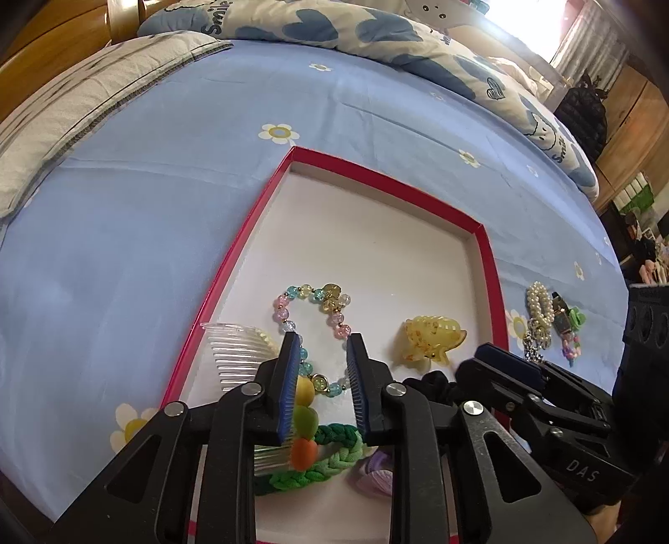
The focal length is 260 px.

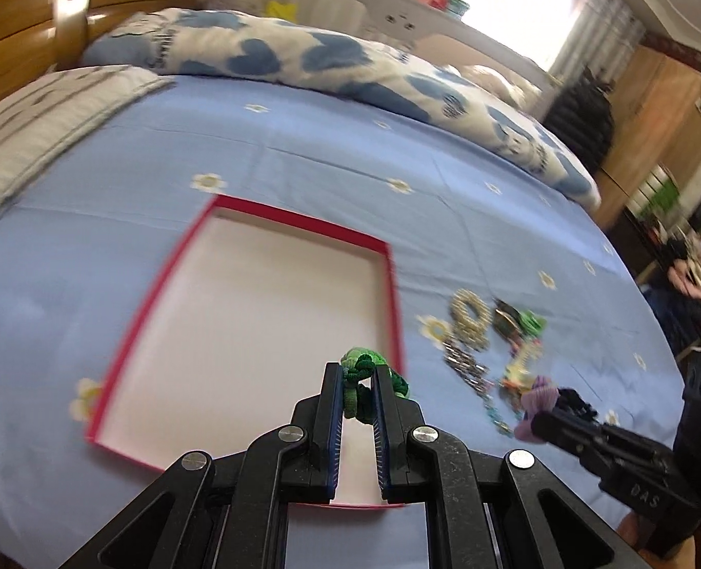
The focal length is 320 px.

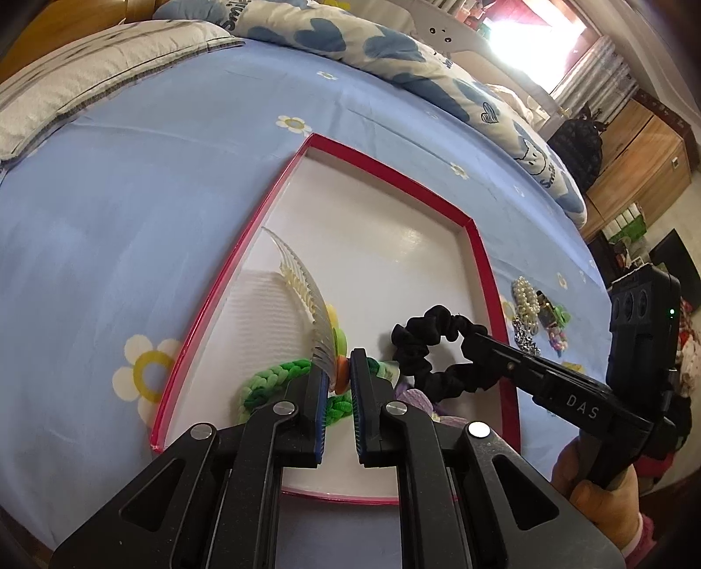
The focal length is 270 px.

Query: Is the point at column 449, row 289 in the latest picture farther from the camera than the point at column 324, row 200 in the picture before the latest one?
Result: no
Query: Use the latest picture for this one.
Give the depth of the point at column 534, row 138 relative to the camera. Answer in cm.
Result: 80.2 cm
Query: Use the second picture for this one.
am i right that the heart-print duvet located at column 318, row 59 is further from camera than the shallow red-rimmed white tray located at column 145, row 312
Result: yes
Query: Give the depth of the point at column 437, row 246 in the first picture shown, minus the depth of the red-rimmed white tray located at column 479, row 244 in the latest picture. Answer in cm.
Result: -3.7 cm
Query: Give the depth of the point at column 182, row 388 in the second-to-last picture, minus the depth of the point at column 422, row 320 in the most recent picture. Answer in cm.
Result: 3.0 cm
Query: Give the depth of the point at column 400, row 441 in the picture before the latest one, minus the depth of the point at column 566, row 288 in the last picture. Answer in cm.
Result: -35.6 cm
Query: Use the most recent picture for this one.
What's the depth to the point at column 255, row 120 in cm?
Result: 26.1 cm
